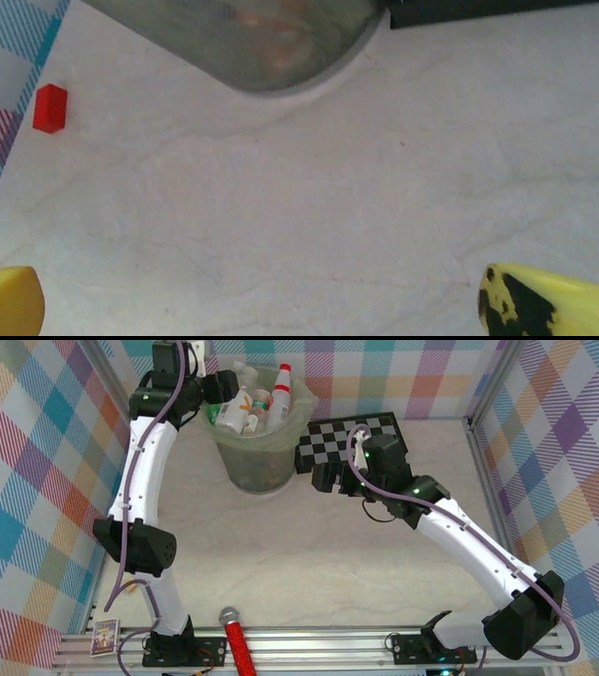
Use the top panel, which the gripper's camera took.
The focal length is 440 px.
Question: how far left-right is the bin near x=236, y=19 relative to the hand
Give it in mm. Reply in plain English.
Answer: Centering the tool tip on the bin near x=236, y=19 calls for a sideways translation of 14 millimetres to the left.

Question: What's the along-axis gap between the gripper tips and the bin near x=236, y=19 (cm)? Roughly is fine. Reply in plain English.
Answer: The approach-axis offset between the TCP and the bin near x=236, y=19 is 24 centimetres.

